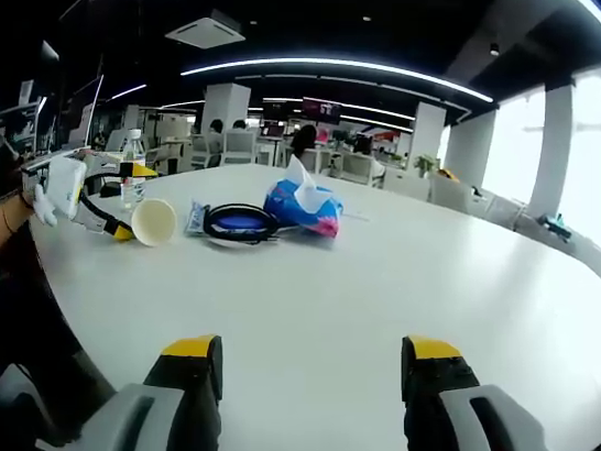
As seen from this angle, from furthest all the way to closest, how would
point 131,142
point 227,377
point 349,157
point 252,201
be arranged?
point 349,157
point 252,201
point 131,142
point 227,377

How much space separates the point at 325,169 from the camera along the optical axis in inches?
109.38

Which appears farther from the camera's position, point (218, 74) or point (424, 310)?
point (218, 74)

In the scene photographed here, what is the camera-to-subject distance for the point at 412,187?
2853mm

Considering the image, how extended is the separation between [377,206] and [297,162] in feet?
1.439

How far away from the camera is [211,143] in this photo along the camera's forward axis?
314.3 centimetres

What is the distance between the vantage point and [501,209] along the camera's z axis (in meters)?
1.697

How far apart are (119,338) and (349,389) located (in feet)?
0.691

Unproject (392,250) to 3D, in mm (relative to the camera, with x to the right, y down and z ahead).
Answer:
(178, 47, 425)

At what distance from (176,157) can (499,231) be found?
14.840 feet

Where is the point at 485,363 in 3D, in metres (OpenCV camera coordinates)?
(0.210, 0.154, 0.164)

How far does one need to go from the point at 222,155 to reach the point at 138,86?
350.9 cm

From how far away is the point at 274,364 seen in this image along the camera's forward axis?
0.169 metres

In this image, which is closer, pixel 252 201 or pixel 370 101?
pixel 252 201

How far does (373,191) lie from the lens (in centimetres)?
100.6

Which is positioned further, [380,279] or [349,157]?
[349,157]

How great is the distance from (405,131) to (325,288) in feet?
18.444

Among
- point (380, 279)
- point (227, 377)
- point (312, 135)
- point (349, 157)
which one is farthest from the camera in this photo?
point (349, 157)

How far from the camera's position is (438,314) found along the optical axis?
0.827ft

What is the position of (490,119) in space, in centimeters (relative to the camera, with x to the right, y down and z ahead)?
(355.4, -207.5, 295.3)

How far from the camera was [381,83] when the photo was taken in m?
4.041

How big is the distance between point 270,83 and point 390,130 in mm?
3057

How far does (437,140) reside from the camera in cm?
444.8
